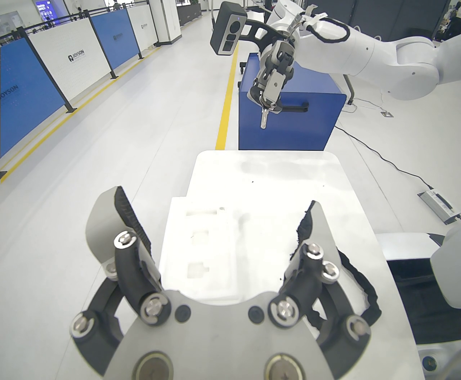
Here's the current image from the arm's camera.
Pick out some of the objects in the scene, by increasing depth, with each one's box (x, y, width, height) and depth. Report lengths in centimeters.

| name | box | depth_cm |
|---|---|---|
| blue cabinet | [239, 53, 107, 97] | 72.9 |
| white partition panel | [30, 19, 80, 81] | 251.4 |
| blue partition panel | [91, 9, 48, 60] | 328.3 |
| white partition panel | [127, 5, 31, 46] | 405.1 |

